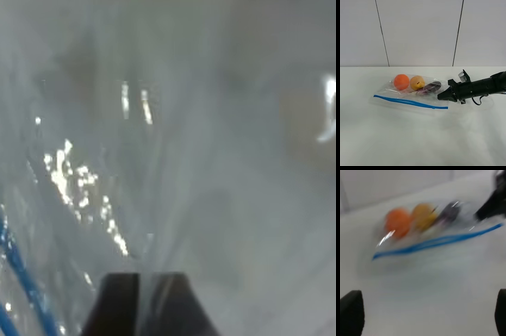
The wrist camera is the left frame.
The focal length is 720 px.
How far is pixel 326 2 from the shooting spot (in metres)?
0.19

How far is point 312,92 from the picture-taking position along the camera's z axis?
195 millimetres

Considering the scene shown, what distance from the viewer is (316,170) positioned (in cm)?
19.2

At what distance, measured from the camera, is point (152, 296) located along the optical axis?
107mm

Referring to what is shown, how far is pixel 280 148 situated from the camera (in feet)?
0.66

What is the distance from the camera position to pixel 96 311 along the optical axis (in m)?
0.10

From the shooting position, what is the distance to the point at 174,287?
11.1 cm

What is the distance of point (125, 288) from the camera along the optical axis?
10.9cm

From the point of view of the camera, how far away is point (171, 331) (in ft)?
0.32
